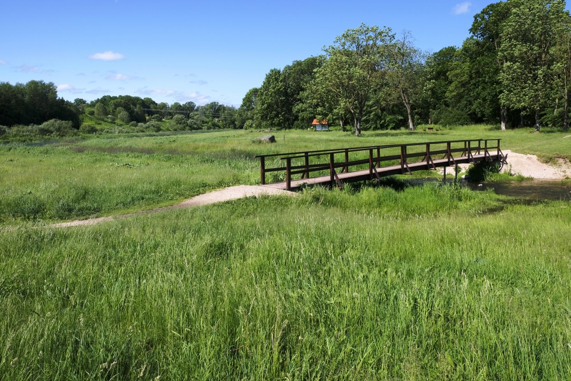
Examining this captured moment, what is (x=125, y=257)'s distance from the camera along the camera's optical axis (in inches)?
243

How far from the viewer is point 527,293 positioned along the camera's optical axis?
178 inches

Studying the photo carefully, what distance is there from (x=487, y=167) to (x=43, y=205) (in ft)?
83.6

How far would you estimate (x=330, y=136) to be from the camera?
51.2 metres

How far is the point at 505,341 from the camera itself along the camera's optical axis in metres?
3.36

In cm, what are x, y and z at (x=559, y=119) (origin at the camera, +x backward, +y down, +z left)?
(-4706, -892, -3455)

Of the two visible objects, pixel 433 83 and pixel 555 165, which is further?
pixel 433 83

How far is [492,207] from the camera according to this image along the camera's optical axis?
49.5 feet

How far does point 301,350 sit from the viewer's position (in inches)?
133

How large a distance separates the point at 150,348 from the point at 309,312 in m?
1.57

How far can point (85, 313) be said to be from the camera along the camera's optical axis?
4016 mm

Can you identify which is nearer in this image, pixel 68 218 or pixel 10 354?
pixel 10 354

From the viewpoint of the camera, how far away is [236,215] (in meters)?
11.0

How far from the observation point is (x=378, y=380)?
3.08 metres

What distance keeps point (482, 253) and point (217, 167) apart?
1811 cm

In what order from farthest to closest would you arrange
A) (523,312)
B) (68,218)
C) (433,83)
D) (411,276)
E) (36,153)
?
(433,83)
(36,153)
(68,218)
(411,276)
(523,312)

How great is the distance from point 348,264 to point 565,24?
160ft

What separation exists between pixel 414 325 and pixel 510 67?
162ft

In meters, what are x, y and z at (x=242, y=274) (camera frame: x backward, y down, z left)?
(-5.15, 1.16, 0.59)

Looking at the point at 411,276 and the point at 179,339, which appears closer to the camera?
the point at 179,339

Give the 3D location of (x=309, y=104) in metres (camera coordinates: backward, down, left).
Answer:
(-79.19, -18.27, -5.02)

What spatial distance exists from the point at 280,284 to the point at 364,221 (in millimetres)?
4694

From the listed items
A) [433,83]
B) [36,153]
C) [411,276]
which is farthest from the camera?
[433,83]
